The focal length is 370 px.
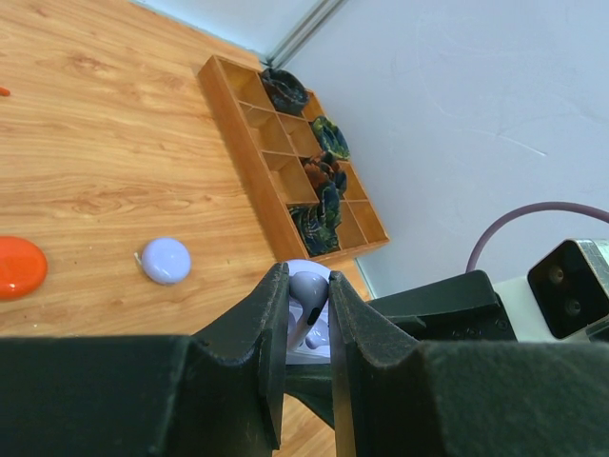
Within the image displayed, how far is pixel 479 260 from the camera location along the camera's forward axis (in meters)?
0.629

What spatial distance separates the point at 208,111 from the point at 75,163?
9.45 inches

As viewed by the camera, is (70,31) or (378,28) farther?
(378,28)

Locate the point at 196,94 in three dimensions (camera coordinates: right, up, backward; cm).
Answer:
(-17.2, 20.7, -55.8)

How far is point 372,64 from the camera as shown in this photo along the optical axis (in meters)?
0.714

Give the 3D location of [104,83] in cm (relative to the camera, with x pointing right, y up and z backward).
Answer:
(-24.7, 17.8, -44.0)

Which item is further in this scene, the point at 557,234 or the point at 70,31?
the point at 557,234

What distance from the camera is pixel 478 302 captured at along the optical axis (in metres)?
0.194

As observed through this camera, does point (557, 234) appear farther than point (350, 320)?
Yes

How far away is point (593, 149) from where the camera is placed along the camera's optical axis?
0.528m

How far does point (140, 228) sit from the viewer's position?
1.265 ft

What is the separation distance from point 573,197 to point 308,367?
21.98 inches

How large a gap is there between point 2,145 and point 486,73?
25.61 inches

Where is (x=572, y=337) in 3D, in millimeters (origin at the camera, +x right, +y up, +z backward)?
(130, -52, -182)

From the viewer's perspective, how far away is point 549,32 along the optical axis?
0.547 meters

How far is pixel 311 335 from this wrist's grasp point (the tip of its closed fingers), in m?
0.028

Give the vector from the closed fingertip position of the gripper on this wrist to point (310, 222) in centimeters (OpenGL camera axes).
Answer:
(0.1, 3.2, -36.4)

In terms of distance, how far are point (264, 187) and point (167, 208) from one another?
14.0 centimetres

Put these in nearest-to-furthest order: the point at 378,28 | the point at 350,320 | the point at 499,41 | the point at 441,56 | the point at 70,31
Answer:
the point at 350,320 → the point at 70,31 → the point at 499,41 → the point at 441,56 → the point at 378,28

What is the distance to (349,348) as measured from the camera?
7.3 centimetres

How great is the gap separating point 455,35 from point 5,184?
0.662 m

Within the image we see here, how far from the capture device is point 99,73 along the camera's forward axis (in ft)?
1.448

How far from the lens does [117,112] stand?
1.426 feet

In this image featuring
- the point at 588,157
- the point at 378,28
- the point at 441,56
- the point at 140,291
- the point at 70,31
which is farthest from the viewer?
the point at 378,28

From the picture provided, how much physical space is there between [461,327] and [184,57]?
0.573 meters

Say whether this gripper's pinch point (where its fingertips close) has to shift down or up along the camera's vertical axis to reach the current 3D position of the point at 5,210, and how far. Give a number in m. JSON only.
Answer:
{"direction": "up", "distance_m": 0.036}

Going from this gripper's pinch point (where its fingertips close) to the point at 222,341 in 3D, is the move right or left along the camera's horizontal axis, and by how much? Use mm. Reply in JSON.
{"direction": "left", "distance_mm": 18}
